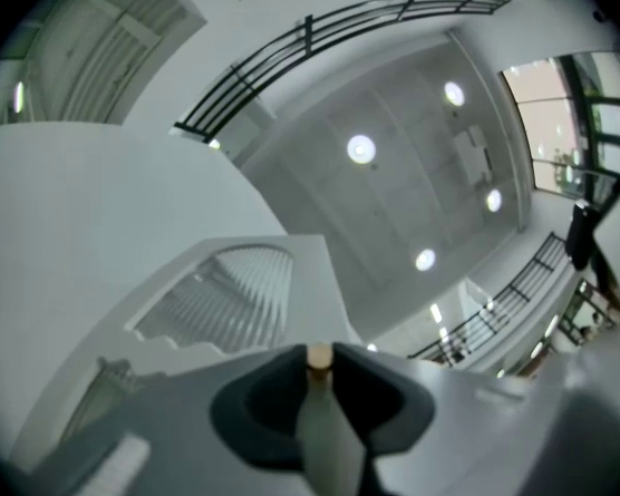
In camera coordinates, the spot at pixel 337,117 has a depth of 3.2 m.
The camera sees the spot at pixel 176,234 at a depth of 0.6 m.
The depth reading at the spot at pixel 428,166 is 3.5 m.
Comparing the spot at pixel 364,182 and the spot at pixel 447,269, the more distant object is the spot at pixel 447,269.
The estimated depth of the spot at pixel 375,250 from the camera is 4.4 m.
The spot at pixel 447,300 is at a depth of 4.5 m.
